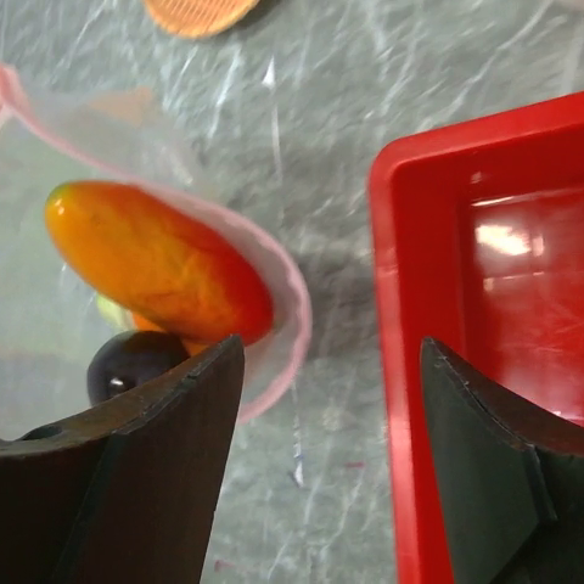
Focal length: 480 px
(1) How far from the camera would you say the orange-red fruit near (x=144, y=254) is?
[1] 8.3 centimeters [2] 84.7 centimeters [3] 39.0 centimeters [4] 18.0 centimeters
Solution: [4] 18.0 centimeters
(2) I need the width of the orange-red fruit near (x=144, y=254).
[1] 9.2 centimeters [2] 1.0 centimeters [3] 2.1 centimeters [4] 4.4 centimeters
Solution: [4] 4.4 centimeters
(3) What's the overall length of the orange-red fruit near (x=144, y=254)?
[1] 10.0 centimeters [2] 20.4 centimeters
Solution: [1] 10.0 centimeters
